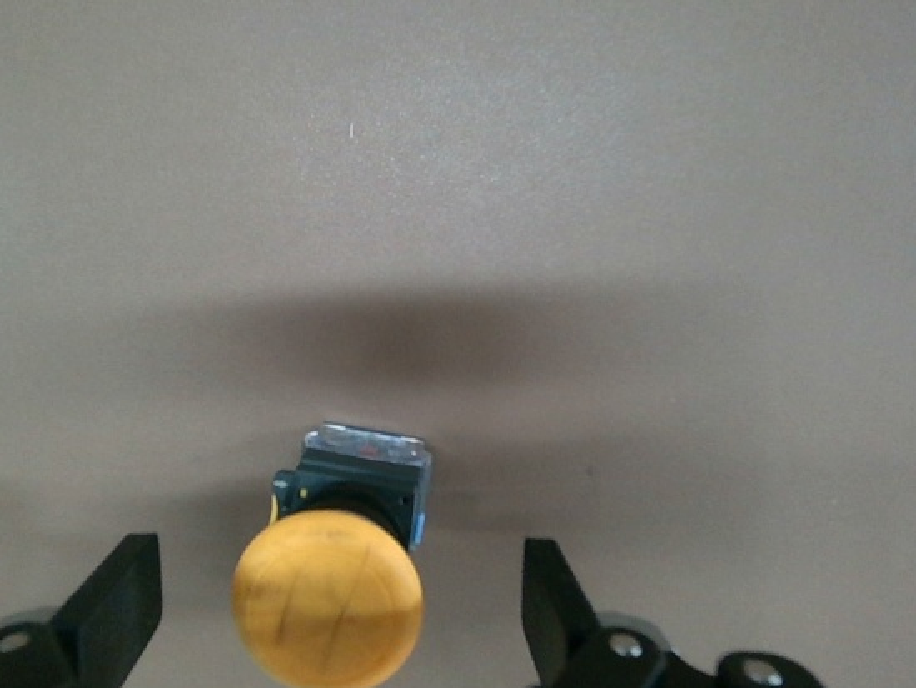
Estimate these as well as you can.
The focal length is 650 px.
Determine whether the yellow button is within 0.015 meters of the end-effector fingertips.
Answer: no
